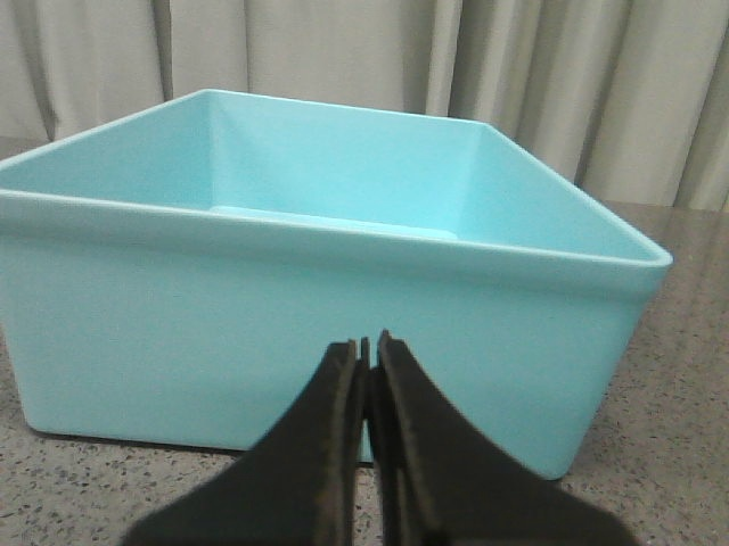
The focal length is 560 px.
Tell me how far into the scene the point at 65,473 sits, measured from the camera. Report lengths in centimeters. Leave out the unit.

20.6

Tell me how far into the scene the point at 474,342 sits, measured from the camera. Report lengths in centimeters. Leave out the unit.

19.9

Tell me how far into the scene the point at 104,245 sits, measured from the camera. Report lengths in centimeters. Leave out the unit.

18.4

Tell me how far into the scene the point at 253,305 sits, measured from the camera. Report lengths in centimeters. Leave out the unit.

19.3

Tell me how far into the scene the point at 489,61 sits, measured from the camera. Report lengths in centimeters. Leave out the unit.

66.4

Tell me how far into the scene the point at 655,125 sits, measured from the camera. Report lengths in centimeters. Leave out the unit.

68.6

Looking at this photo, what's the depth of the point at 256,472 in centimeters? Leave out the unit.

6.8

